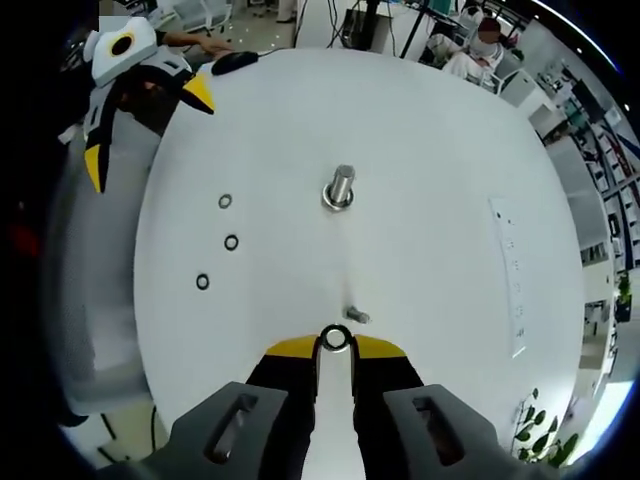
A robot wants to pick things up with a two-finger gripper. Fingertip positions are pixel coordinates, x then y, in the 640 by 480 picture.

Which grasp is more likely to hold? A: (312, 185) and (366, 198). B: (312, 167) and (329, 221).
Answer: A

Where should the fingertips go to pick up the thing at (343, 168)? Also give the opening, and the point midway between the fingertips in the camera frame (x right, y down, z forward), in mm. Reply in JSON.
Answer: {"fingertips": [[320, 189], [358, 182]], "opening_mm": 42, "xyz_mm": [13, -61, 216]}

